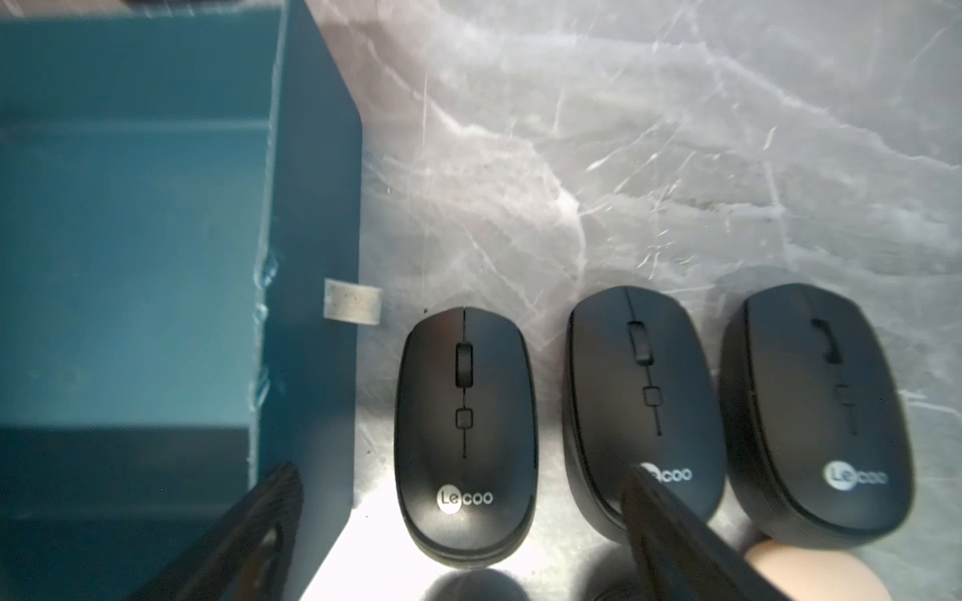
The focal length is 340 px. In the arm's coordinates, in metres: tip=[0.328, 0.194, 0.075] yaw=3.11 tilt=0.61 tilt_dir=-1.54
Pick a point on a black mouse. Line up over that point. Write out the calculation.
Black mouse: at (466, 428)
Where the gripper would land: (476, 449)
Error right in the image: about -0.004 m
Error up in the image: about 0.007 m
Image right, in the arm's axes = (cos(yaw), sin(yaw)) = (cos(3.11), sin(3.11)) = (-1.000, 0.032)
Image up, in the arm's axes = (-sin(yaw), cos(yaw)) = (-0.032, -1.000)
Move = error right * image right + error up * image up = -0.004 * (-1.000, 0.032) + 0.007 * (-0.032, -1.000) = (0.004, -0.007) m
Goal = tip + move = (0.328, 0.194) + (0.004, -0.007) = (0.332, 0.187) m
Length of the move = sqrt(0.004^2 + (-0.007)^2) = 0.008 m
Lined up to begin with (within 0.02 m)? 0.008 < 0.02, so yes
